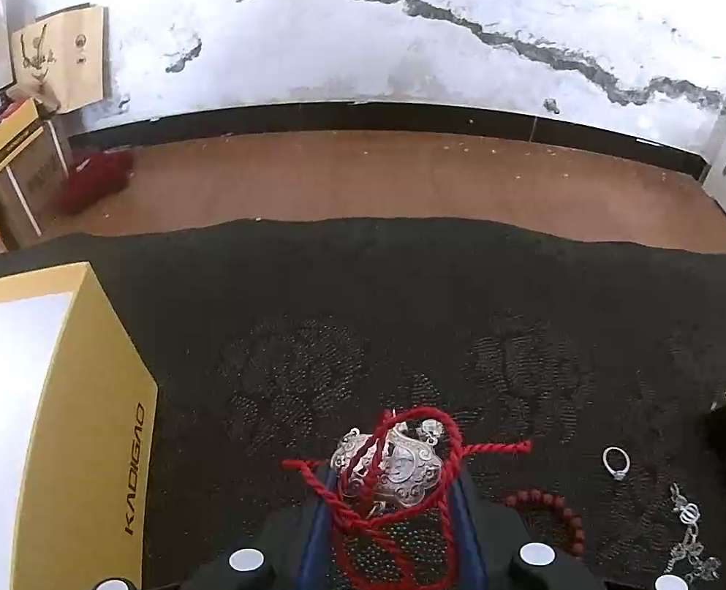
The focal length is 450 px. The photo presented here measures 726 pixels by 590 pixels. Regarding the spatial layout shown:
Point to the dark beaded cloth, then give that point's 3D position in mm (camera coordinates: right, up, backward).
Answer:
(354, 326), at (-5, -21, -297)

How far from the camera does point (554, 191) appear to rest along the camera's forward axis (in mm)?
1266

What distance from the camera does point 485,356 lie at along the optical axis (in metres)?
0.282

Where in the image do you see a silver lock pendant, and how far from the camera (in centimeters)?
(392, 472), 11.1 centimeters

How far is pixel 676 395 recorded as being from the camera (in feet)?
0.860

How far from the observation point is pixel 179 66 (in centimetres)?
125.0

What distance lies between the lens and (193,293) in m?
0.317

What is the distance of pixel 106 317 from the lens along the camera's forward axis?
0.630 feet

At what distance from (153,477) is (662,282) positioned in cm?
43.0

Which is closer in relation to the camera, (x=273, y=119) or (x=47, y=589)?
(x=47, y=589)

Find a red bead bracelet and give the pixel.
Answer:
[559,509]

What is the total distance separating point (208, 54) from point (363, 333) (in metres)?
1.338

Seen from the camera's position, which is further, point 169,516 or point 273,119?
point 273,119

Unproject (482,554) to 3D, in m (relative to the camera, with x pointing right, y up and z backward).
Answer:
(0.023, -0.049, -0.072)

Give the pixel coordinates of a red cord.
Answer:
[384,560]

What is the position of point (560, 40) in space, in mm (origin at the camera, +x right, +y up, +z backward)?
(620, 860, -1197)

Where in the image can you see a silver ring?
[615,461]

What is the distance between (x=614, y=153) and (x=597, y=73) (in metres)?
0.340

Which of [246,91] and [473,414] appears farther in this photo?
[246,91]

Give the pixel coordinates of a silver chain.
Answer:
(689,538)

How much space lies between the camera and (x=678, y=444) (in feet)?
0.771

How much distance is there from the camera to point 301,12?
1165mm

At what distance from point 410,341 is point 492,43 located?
132.1 centimetres
